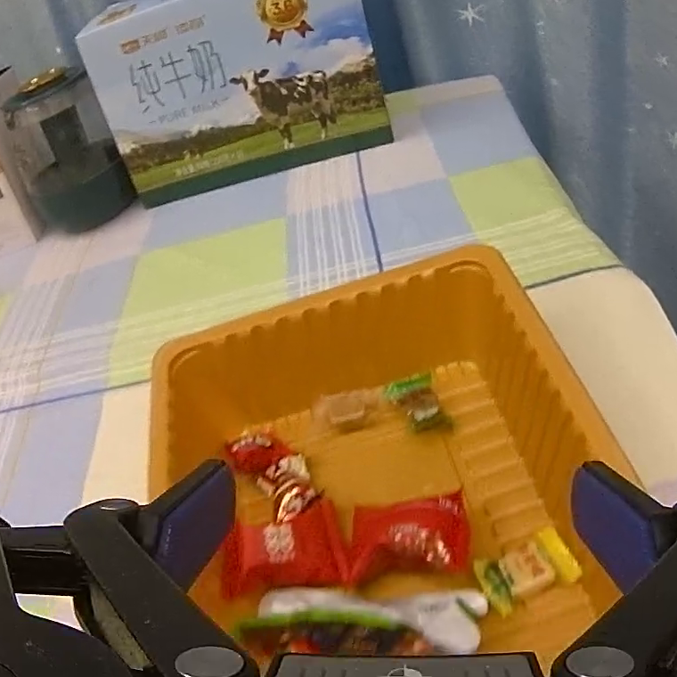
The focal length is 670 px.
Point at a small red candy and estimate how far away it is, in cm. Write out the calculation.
Pixel: (417, 534)
Edges: (401, 501), (412, 571)
Span in the image = √((412 - 401)² + (571 - 501)²) = 71 px
True span ≈ 3.4 cm
Distance = focal length · true span / span in the image = 670 · 3.4 / 71 = 32.1 cm
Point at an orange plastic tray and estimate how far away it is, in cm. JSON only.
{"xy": [457, 316], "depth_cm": 40.6}
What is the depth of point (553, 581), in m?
0.29
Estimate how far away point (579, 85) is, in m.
0.78
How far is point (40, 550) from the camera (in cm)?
7.9
